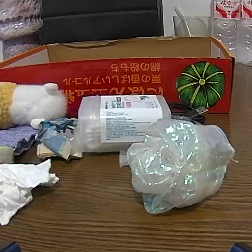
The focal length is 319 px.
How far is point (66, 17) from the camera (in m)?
0.61
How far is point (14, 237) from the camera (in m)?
0.20
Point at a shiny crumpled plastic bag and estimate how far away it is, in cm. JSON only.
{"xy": [179, 166], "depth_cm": 19.2}
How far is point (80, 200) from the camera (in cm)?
23.4
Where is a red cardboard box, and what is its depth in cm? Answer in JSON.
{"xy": [121, 84], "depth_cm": 37.2}
